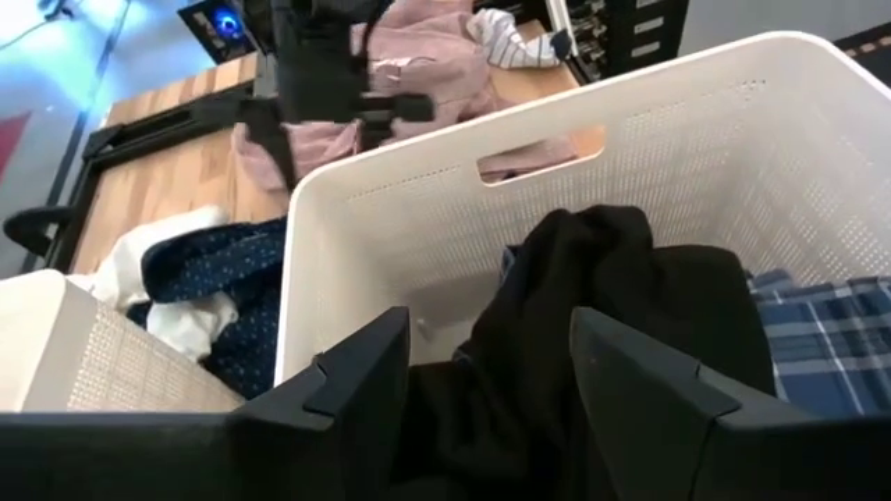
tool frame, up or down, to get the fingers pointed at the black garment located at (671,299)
In gripper coordinates, pointing straight at the black garment located at (671,299) requires the gripper to move down.
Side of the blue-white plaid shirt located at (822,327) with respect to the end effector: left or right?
My answer: right.
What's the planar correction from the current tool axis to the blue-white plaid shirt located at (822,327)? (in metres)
Move the gripper 0.176 metres right and 0.055 metres down.
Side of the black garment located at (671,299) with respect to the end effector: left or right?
My answer: right.
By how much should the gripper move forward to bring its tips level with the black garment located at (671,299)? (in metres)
0.083 metres more.
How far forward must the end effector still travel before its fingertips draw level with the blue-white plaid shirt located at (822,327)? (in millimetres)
Around 101 millimetres to go.
